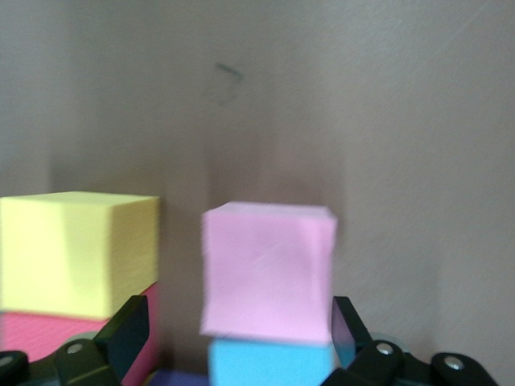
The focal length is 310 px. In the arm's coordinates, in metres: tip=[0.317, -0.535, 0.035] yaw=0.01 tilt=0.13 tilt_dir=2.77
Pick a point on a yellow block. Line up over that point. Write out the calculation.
Yellow block: pixel (79, 249)
Going straight down, the gripper lands at: (240, 314)
Gap right in the image: about -0.080 m
Gap up in the image: about 0.037 m
Image right, in the arm's axes = (cos(yaw), sin(yaw)) = (cos(0.01), sin(0.01)) = (1.000, 0.010)
Image up, in the arm's axes = (-sin(yaw), cos(yaw)) = (-0.010, 1.000)
Move = gap right * image right + gap up * image up = -0.080 * (1.000, 0.010) + 0.037 * (-0.010, 1.000) = (-0.080, 0.036) m
Target = tip + move = (0.317, -0.535) + (-0.080, 0.036) = (0.237, -0.499) m
Length of the move = sqrt((-0.080)^2 + 0.036^2) = 0.088 m
Lined up before the move (within 0.02 m)? 0.088 >= 0.02, so no
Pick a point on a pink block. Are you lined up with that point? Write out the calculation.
Pink block: pixel (269, 251)
Going straight down, the gripper lands at: (240, 314)
Gap right in the image: about 0.017 m
Gap up in the image: about 0.036 m
Image right, in the arm's axes = (cos(yaw), sin(yaw)) = (cos(0.01), sin(0.01)) = (1.000, 0.010)
Image up, in the arm's axes = (-sin(yaw), cos(yaw)) = (-0.010, 1.000)
Move = gap right * image right + gap up * image up = 0.017 * (1.000, 0.010) + 0.036 * (-0.010, 1.000) = (0.017, 0.036) m
Target = tip + move = (0.317, -0.535) + (0.017, 0.036) = (0.334, -0.499) m
Length of the move = sqrt(0.017^2 + 0.036^2) = 0.040 m
Lined up (within 0.02 m)? 0.040 >= 0.02, so no
